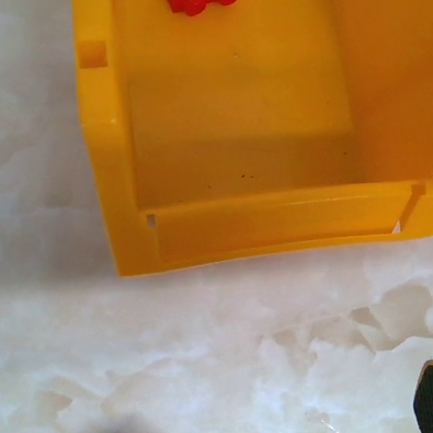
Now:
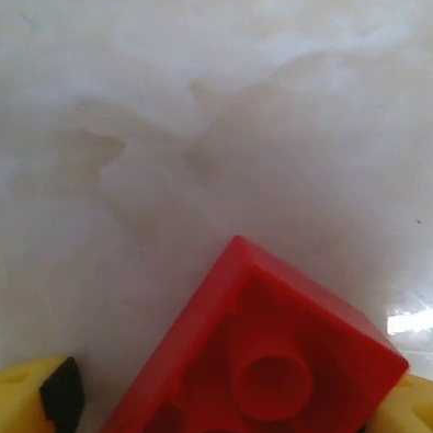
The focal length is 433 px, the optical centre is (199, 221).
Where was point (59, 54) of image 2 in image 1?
[45, 356]
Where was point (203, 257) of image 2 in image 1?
out of view
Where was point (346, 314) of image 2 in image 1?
out of view
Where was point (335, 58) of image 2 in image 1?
[175, 361]
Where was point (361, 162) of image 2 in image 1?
[187, 410]
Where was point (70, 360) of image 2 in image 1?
on the gripper
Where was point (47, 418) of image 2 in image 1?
on the gripper
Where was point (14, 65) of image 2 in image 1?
[23, 360]
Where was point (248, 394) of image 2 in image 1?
out of view
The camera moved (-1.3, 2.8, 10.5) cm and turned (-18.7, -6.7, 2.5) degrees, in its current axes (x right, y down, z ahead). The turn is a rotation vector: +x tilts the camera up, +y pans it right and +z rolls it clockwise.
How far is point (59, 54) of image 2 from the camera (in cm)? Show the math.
Same point in image 1: (45, 356)
Lens distortion: small
Corrected for the turn = (45, 356) rotated by (18.7, 6.7, -2.5) degrees = (109, 213)
Disparity in y = 213 - 54 = 159 px
Pixels from centre = 213 - 221 = -8 px
Depth = (focal length * move down - pixels from centre * move ahead) / disparity = (433 * 2.8 - (-8) * 10.5) / 159 = (1212.4 - (-84)) / 159 = 1296.4 / 159 = 8.2 cm
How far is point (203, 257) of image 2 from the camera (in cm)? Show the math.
Same point in image 1: out of view, so can't triangulate
Depth by eye ~ 8.8 cm
